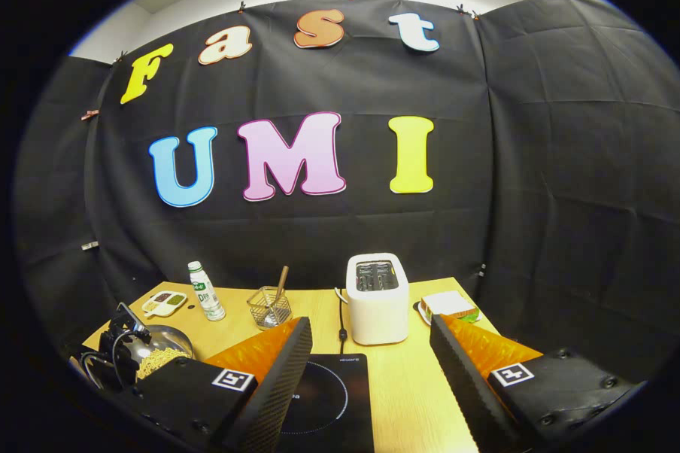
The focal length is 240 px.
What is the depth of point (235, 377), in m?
0.060
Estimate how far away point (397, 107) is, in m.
0.770
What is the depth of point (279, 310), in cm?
52.5
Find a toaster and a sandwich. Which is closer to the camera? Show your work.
Toaster: at (378, 297), depth ≈ 40.4 cm
Sandwich: at (448, 304), depth ≈ 49.2 cm
Compare the depths: 40.4 < 49.2
Answer: toaster
